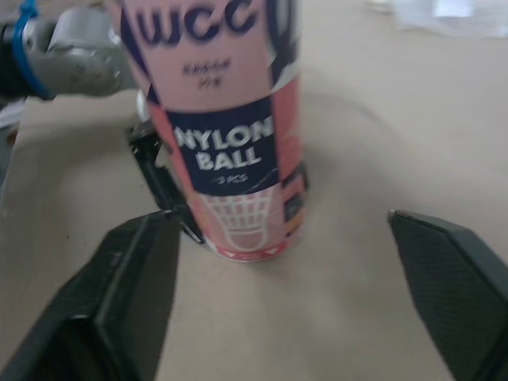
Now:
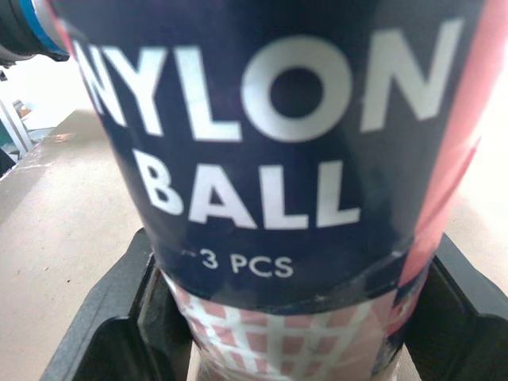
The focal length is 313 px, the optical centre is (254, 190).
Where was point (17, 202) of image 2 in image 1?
[54, 185]
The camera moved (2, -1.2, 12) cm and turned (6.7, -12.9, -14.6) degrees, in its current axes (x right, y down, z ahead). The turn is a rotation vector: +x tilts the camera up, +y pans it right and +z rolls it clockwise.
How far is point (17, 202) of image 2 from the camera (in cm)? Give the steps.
In image 1: (54, 185)
Lens distortion: small
Corrected for the turn = (54, 185) rotated by (-6.7, 12.9, 14.6) degrees = (144, 183)
Disparity in x = 144 - 17 = 127 px
Pixels from centre = 144 - 254 = -110 px
Depth = (focal length × move right - pixels from centre × move ahead) / disparity = (313 × 2 - (-110) × 12) / 127 = (626 - (-1320)) / 127 = 1946 / 127 = 15.3 cm
